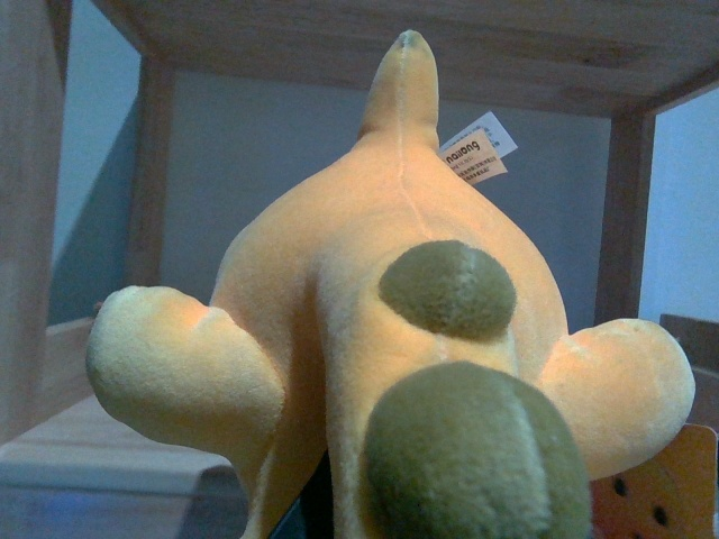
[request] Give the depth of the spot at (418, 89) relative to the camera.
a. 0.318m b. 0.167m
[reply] b. 0.167m
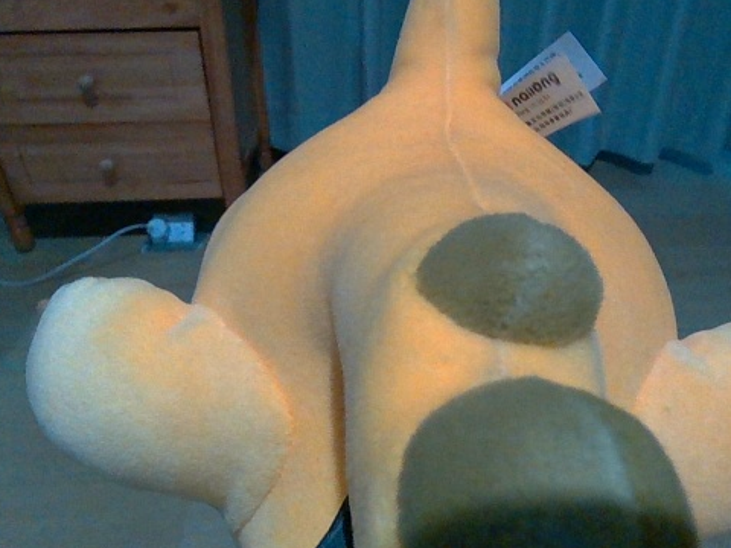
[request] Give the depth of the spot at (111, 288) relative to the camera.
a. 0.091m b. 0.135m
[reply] b. 0.135m
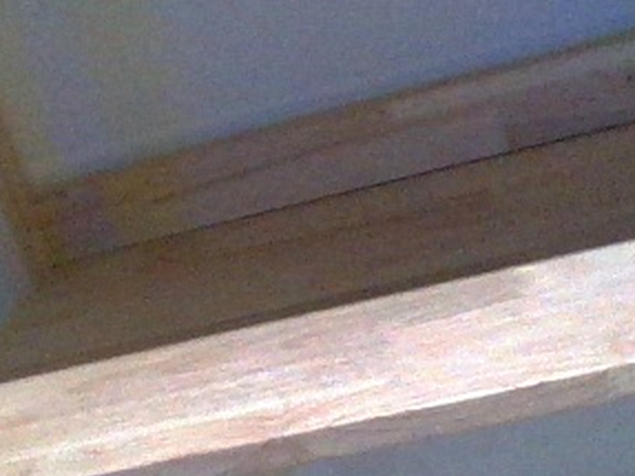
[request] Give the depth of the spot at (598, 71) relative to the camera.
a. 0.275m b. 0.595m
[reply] b. 0.595m
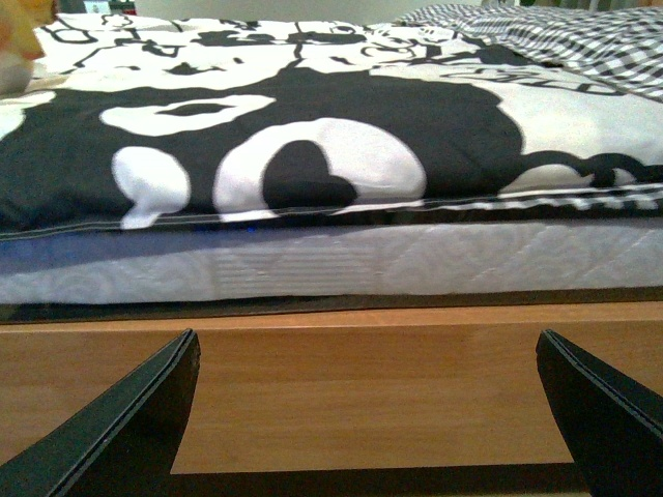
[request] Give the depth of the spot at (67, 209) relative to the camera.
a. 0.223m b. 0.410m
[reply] a. 0.223m
